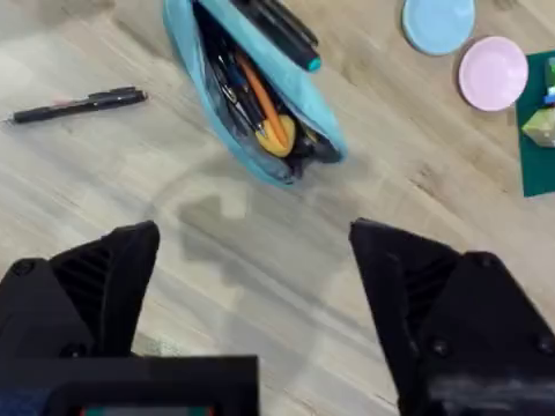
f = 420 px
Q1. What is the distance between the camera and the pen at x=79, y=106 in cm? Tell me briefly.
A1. The pen at x=79, y=106 sits 41.0 cm from the camera.

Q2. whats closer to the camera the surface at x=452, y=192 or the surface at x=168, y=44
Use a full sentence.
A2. Looking at the surface at x=452, y=192 and the surface at x=168, y=44, what sits nearer the lens is the surface at x=168, y=44.

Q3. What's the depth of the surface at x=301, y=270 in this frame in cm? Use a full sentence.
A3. The distance from the camera to the surface at x=301, y=270 is 48.4 cm.

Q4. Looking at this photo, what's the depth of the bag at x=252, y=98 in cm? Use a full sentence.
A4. The distance between the lens and the bag at x=252, y=98 is 41.1 cm.

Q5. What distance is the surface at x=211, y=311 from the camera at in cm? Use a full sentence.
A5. The camera sees the surface at x=211, y=311 at a depth of 47.4 cm.

